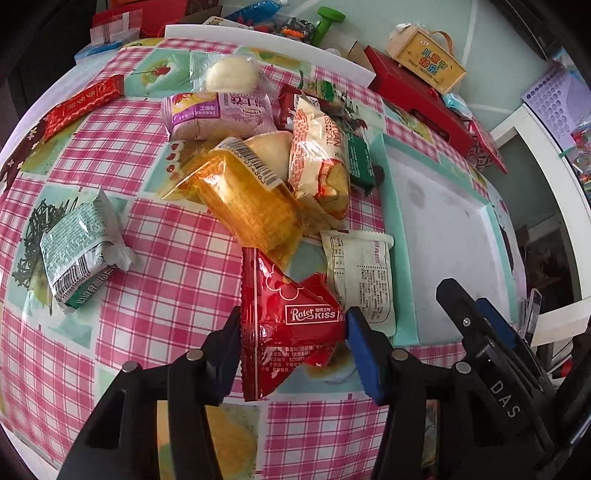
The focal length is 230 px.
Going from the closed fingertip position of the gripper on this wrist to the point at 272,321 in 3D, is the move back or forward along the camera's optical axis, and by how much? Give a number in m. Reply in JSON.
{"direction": "back", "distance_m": 0.028}

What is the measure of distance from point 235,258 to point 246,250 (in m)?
0.044

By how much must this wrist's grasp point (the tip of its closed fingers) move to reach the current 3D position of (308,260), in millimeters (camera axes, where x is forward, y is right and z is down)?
(43, 11, -30)

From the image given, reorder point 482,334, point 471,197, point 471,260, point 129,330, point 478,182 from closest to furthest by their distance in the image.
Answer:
1. point 482,334
2. point 129,330
3. point 471,260
4. point 471,197
5. point 478,182

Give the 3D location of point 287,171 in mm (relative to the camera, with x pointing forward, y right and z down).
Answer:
(164, -5, -62)

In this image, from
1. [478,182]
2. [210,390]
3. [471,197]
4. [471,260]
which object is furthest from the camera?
[478,182]

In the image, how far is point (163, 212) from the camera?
0.144m

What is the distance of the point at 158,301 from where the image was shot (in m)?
0.126

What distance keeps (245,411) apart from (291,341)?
0.235 ft

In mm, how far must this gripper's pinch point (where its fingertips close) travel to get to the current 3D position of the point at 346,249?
67

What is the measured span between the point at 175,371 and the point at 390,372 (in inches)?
3.01

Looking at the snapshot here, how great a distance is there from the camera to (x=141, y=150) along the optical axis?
0.494 feet

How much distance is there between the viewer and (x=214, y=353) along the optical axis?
77 mm

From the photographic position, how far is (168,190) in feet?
0.492

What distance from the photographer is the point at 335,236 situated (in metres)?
0.175

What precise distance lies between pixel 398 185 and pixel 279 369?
240 mm

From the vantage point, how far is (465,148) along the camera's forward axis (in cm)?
44.5

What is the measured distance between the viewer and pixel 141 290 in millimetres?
123

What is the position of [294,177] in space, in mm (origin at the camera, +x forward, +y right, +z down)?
(156, 0, -55)

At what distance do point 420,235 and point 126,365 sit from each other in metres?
0.273

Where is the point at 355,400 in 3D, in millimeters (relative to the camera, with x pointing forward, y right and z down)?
(147, 47, 115)

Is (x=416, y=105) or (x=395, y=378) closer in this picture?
(x=395, y=378)

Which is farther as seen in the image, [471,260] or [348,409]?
[471,260]

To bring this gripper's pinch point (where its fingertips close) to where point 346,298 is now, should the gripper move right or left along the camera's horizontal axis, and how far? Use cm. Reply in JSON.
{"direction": "right", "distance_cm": 3.7}

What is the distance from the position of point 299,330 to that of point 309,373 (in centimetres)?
6.5

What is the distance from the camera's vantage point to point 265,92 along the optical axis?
0.673 feet
